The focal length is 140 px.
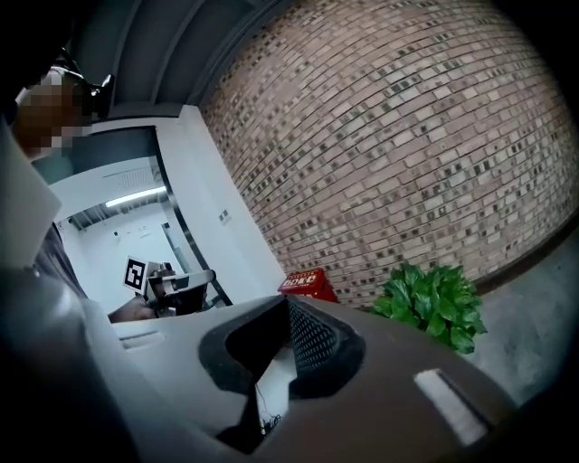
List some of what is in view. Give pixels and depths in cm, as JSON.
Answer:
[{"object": "box", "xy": [308, 283], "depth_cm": 92.0}]

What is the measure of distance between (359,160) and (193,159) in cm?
142.3

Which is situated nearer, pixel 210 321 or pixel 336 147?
pixel 210 321

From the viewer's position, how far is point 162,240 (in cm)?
279.2

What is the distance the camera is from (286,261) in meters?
1.191

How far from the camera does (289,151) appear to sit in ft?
2.739

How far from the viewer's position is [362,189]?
69.4cm

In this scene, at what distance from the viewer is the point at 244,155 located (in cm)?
103.9

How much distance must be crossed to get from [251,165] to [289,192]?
0.417m

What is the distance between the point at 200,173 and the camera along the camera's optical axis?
3.652 ft

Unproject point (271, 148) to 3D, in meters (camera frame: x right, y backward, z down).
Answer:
(-0.119, -0.894, -0.559)

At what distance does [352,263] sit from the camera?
87.3 centimetres

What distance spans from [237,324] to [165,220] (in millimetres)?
4463

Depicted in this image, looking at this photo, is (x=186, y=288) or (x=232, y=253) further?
(x=232, y=253)

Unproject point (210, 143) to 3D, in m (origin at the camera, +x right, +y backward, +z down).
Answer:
(-0.803, -1.168, -0.863)

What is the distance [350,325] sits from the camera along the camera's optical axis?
6.1 cm

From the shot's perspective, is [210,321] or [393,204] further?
[393,204]

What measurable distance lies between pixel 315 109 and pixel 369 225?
2.487ft
